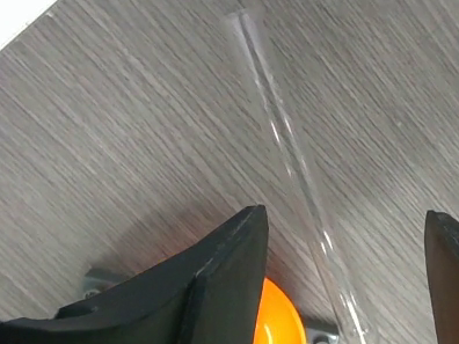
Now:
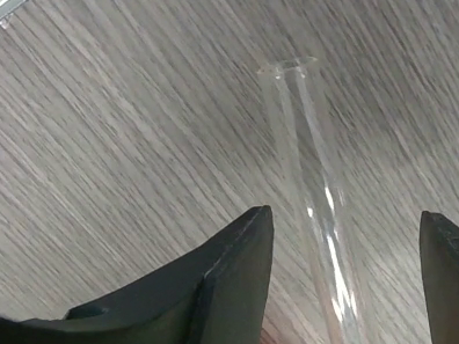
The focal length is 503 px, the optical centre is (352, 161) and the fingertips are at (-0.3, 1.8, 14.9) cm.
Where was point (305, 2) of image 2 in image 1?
out of view
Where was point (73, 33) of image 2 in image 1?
[96, 14]
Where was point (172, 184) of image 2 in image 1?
[170, 115]
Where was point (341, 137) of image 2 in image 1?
[285, 66]
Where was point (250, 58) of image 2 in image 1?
[214, 17]
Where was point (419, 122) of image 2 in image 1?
[336, 48]
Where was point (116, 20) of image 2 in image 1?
[123, 2]
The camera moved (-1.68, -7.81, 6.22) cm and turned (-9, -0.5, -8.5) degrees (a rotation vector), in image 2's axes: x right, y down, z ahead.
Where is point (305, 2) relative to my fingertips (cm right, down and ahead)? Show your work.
Same point in image 1: out of view, so can't triangulate
Depth ≈ 15.1 cm
Right of the camera = (x - centre x) × depth / focal length = (305 - 352) × 15.1 / 503 = -1.4 cm
Down from the camera = (y - centre y) × depth / focal length = (2 - 161) × 15.1 / 503 = -4.8 cm
From the fingertips = (right, down, depth) - fingertips = (-1.4, -4.8, 15.1) - (-0.3, 1.8, 14.9) = (-1.1, -6.6, 0.2) cm
Between the fingers? no
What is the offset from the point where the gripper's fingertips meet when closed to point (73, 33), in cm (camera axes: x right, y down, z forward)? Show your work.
Same point in image 1: (96, 14)
Lens distortion: small
Without the rotation = (96, 14) rotated by (9, 0.5, 8.5) degrees = (117, -115)
Parallax in y = -115 - 33 = -148 px
Pixels from centre = -115 - 161 = -276 px
Depth = (focal length × move down - pixels from centre × move ahead) / parallax = (503 × (-7.81) - (-276) × 6.22) / (-148) = (-3928.43 - (-1716.72)) / (-148) = -2211.71 / (-148) = 14.9 cm
Right of the camera = (x - centre x) × depth / focal length = (73 - 352) × 14.9 / 503 = -8.3 cm
Down from the camera = (y - centre y) × depth / focal length = (33 - 161) × 14.9 / 503 = -3.8 cm
From the fingertips = (right, down, depth) - fingertips = (-8.3, -3.8, 14.9) - (-0.3, 1.8, 14.9) = (-8.0, -5.6, 0.0) cm
Between the fingers? no
